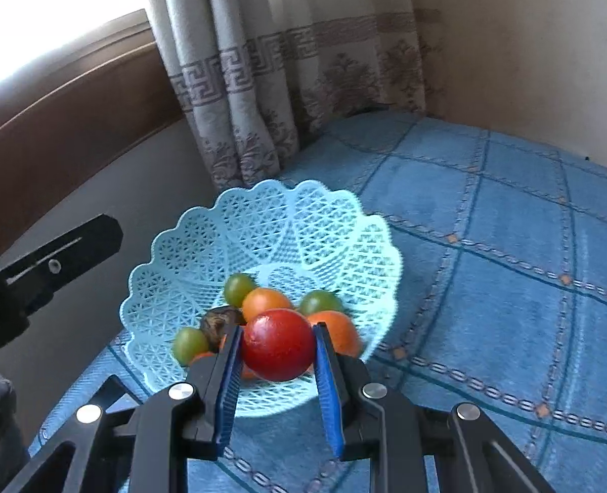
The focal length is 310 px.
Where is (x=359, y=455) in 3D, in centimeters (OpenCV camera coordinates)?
(1.5, 5.3, 6.6)

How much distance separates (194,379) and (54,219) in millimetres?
318

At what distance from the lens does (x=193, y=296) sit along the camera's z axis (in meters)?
0.270

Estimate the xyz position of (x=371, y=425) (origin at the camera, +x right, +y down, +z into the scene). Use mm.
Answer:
(19, 46, 70)

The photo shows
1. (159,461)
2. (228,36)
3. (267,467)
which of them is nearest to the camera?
(159,461)

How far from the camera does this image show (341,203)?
10.50 inches

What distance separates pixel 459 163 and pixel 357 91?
0.288 metres

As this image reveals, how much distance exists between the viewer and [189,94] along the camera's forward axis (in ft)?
0.937

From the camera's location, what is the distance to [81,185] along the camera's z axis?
0.286 m

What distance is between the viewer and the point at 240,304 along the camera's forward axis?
0.808 feet

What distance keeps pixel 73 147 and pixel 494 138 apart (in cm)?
58.1

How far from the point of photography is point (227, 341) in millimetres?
103

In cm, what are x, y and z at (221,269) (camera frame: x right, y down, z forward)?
(-7.9, 2.2, 29.3)

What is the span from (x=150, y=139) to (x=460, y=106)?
1.030 m

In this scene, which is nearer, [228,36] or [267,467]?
[267,467]

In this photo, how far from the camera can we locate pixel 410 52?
605 mm

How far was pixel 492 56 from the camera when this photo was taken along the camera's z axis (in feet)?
2.437

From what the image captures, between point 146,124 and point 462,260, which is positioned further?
point 146,124

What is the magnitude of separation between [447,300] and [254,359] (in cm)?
18.6

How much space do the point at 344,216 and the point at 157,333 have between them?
0.607ft

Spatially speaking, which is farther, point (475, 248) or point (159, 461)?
point (475, 248)

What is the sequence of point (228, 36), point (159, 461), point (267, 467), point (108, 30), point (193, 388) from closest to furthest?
1. point (159, 461)
2. point (193, 388)
3. point (267, 467)
4. point (228, 36)
5. point (108, 30)

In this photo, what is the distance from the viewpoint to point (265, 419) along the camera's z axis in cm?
19.2
